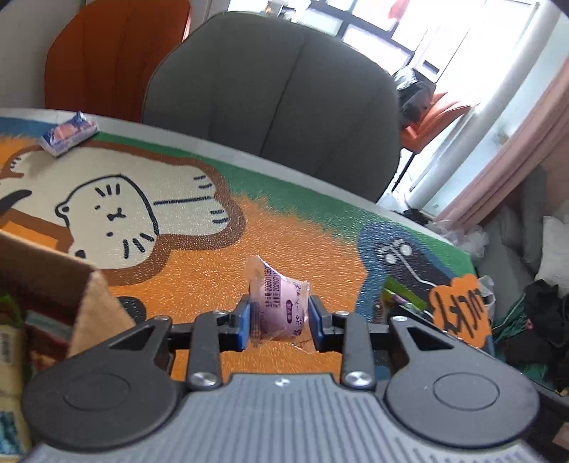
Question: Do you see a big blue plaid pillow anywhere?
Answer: no

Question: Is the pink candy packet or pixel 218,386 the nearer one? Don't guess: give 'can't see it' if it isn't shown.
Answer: pixel 218,386

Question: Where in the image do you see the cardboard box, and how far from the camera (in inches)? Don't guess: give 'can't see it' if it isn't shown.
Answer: 53,271, 3.6 in

